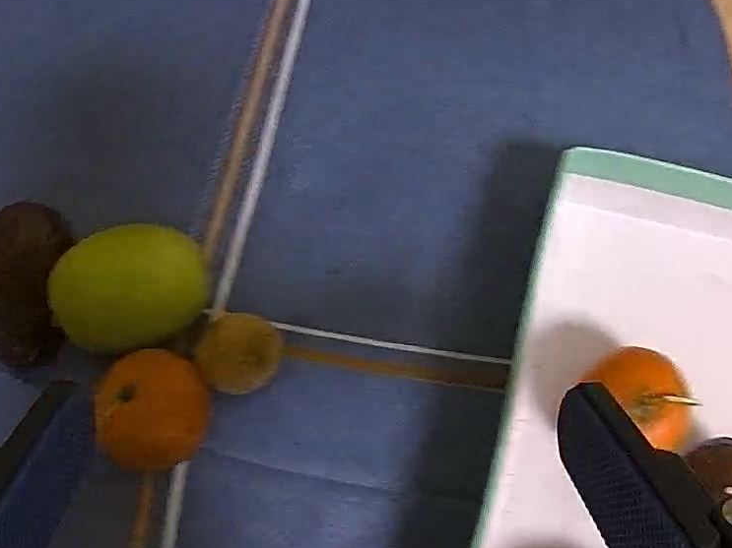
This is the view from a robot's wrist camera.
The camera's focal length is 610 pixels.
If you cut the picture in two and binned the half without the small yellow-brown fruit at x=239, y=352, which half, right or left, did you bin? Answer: right
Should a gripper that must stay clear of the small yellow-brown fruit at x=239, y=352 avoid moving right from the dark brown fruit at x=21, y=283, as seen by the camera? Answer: yes
